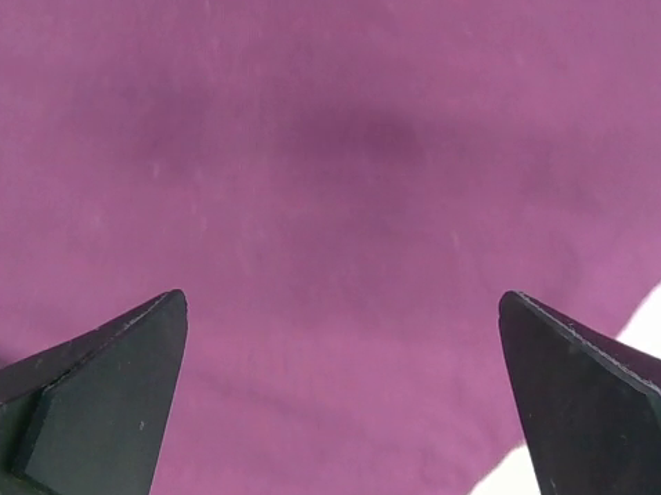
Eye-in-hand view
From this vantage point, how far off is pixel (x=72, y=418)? Approx. 0.090 m
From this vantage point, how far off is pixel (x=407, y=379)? Approx. 0.250 m
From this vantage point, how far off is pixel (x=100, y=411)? Approx. 0.100 m
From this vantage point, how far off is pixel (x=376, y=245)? Approx. 0.216 m
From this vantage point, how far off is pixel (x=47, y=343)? Approx. 0.231 m
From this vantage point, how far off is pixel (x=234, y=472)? Approx. 0.272 m
